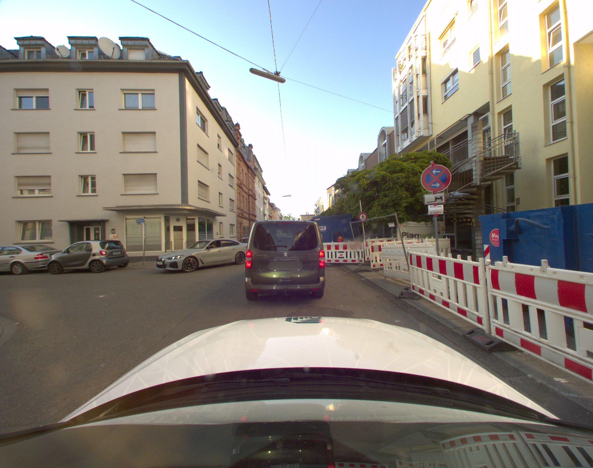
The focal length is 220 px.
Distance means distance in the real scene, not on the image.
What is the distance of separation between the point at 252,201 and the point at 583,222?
113 feet

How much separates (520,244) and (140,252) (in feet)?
57.8

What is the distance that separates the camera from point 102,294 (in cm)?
635

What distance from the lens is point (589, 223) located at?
9.22ft

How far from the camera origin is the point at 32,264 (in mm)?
10675

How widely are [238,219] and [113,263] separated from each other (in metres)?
16.5

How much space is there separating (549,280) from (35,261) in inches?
691

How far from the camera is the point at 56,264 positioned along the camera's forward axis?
34.2 ft

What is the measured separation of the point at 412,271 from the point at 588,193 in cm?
820

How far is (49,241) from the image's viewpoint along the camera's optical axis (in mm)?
14206

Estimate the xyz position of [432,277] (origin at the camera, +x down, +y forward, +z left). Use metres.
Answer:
(0.88, 4.46, -2.64)

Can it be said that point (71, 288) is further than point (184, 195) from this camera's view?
No

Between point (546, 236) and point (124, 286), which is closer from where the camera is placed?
point (546, 236)

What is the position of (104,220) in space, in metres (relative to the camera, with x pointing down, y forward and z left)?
(-0.76, 13.94, 12.31)

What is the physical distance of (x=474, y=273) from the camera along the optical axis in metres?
3.13

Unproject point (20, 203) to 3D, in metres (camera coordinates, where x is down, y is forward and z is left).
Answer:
(-1.80, 14.01, 17.73)

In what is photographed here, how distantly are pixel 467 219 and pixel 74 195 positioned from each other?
2220 cm

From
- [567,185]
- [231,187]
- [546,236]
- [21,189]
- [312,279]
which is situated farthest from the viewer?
[231,187]

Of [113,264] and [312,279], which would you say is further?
[113,264]

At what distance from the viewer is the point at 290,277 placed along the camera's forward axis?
485 centimetres

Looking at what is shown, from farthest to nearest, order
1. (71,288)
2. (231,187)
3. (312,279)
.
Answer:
1. (231,187)
2. (71,288)
3. (312,279)

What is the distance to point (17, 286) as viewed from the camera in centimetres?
765

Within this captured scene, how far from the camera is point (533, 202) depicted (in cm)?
909
